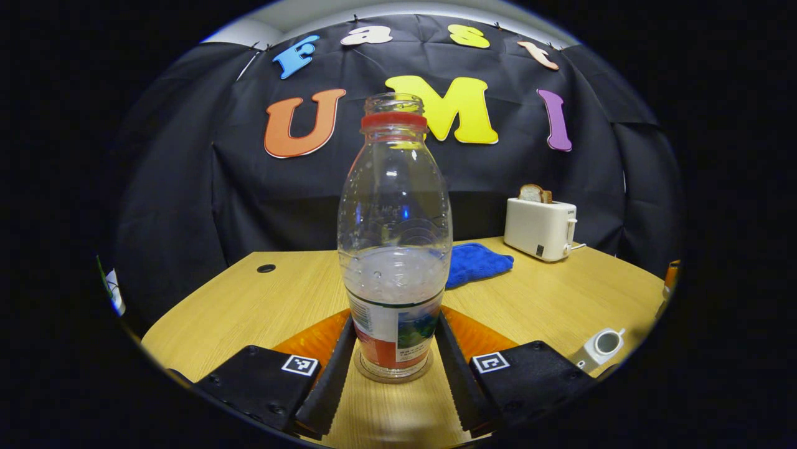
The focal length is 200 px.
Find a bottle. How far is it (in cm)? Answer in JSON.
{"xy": [394, 211], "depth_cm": 8.2}
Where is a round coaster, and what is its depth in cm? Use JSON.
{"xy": [361, 362], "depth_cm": 14.5}
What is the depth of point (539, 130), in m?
0.47
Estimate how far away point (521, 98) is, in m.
0.44
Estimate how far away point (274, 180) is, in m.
0.50
